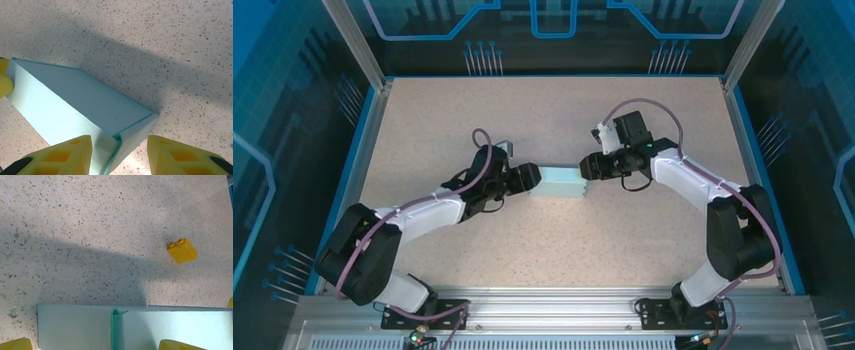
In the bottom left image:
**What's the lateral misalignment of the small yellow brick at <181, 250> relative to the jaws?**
right: 14.3 cm

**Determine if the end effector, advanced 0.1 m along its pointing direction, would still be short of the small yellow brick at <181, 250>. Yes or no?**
yes

